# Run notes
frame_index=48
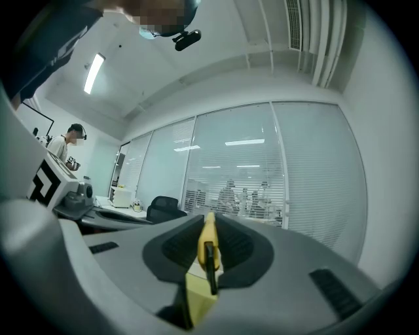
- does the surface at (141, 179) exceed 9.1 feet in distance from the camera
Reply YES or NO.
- NO
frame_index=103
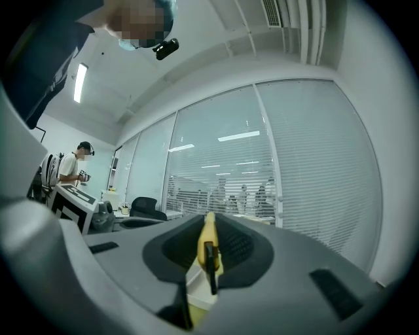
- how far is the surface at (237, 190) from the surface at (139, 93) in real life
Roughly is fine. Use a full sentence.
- The Euclidean distance from the surface at (139, 93) to the surface at (237, 190) measures 10 feet.
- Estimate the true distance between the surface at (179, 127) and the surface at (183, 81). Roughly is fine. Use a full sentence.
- The direct distance between the surface at (179, 127) and the surface at (183, 81) works out to 4 feet.
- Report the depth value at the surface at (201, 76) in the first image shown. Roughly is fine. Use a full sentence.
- In camera coordinates, the surface at (201, 76) in the first image shown has a depth of 6 feet.
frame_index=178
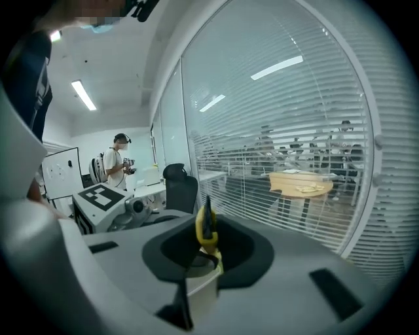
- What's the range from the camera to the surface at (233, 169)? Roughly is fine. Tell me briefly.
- The depth at the surface at (233, 169) is 2 feet.
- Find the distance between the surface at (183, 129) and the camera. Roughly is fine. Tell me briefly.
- The surface at (183, 129) sits 3 feet from the camera.
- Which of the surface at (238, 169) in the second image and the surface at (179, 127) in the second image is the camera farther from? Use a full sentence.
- As for the surface at (238, 169) in the second image and the surface at (179, 127) in the second image, the farther away is the surface at (179, 127) in the second image.
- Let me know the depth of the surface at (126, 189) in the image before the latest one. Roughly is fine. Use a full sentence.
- The photo places the surface at (126, 189) in the image before the latest one at a depth of 5 feet.
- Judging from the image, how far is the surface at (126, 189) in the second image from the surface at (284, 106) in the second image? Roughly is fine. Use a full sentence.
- A string stretched from the surface at (126, 189) in the second image to the surface at (284, 106) in the second image would measure 8 feet.
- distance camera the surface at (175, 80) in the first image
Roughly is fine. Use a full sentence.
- In camera coordinates, the surface at (175, 80) in the first image has a depth of 6 feet.
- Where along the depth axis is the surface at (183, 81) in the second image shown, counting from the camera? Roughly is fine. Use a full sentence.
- The camera's distance to the surface at (183, 81) in the second image shown comes out to 5 feet.
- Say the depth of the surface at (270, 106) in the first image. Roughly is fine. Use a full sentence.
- Seen from the camera, the surface at (270, 106) in the first image lies at a depth of 3 feet.
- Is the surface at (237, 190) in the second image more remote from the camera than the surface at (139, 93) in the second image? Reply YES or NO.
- NO
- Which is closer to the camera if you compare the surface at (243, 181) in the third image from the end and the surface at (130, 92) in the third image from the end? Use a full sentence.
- Looking at the surface at (243, 181) in the third image from the end and the surface at (130, 92) in the third image from the end, what sits nearer the lens is the surface at (243, 181) in the third image from the end.
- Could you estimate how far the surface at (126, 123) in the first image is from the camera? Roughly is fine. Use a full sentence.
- The surface at (126, 123) in the first image lies at roughly 9 feet from the camera.
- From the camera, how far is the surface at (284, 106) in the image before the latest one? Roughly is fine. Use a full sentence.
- In camera coordinates, the surface at (284, 106) in the image before the latest one has a depth of 2 feet.
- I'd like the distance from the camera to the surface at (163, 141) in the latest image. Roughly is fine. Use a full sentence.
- The surface at (163, 141) in the latest image is at a depth of 6 feet.
